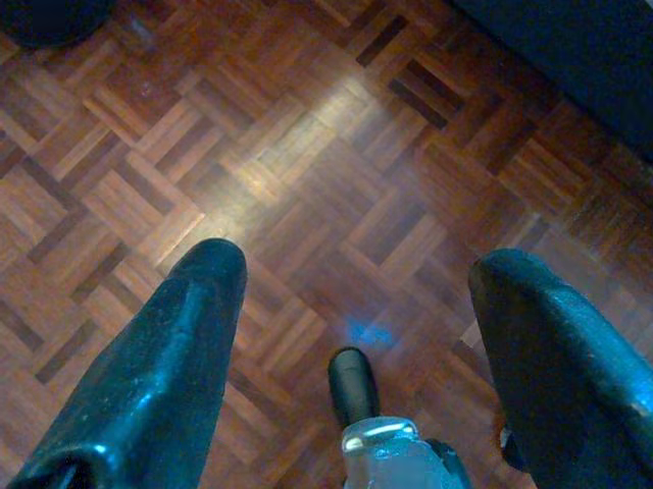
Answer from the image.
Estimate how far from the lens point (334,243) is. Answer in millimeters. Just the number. 706
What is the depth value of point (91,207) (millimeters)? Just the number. 712
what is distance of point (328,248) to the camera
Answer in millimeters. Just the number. 704
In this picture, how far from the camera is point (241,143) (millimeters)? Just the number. 732
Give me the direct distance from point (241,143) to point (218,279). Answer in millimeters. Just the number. 691
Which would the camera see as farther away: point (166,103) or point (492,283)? point (166,103)
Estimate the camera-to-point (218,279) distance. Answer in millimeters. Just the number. 80
